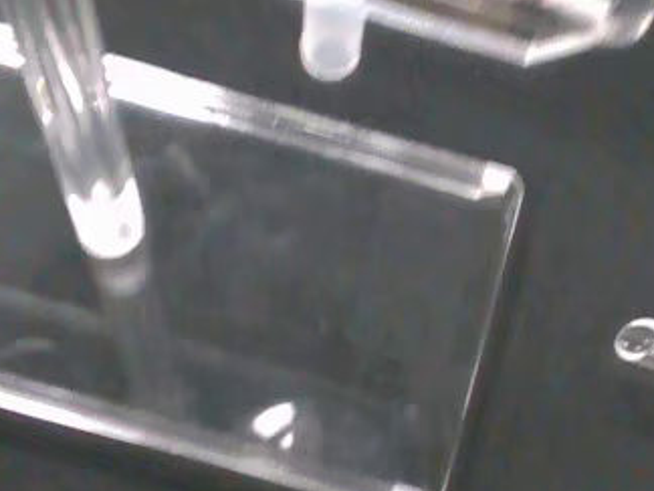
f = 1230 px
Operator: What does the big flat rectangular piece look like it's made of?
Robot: Clear plastic or glass
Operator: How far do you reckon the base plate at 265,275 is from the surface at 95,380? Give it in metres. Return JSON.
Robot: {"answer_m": 0.050}
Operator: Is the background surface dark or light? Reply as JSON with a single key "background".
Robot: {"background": "dark"}
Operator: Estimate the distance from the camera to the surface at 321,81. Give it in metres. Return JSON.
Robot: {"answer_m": 0.345}
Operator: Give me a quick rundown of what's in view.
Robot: A flat see-through rectangular piece with rounded corners takes up much of the view, with bright reflections along its edges. A see-through rod comes down from the top left, and a whitish rounded peg hangs at the top beside another see-through piece. A small shiny round item is partly cut off at the right edge.
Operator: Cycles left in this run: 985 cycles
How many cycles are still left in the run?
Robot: 985 cycles
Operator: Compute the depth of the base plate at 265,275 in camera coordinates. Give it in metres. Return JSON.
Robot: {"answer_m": 0.318}
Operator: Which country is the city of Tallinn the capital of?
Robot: Tallinn is the capital of Estonia.
